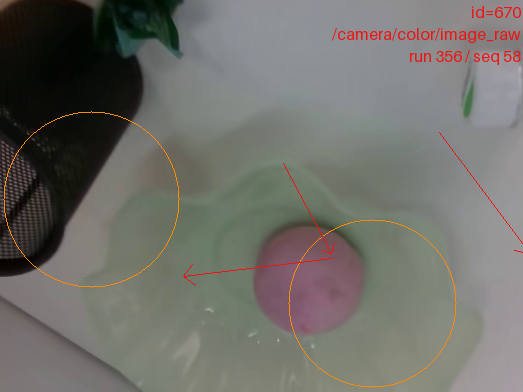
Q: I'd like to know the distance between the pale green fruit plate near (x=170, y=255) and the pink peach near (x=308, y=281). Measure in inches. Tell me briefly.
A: Approximately 3.7in.
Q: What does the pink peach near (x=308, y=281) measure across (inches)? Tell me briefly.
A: The pink peach near (x=308, y=281): about 2.6in.
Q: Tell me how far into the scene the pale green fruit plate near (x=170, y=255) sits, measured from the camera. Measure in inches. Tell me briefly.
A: 13.5in, roughly.
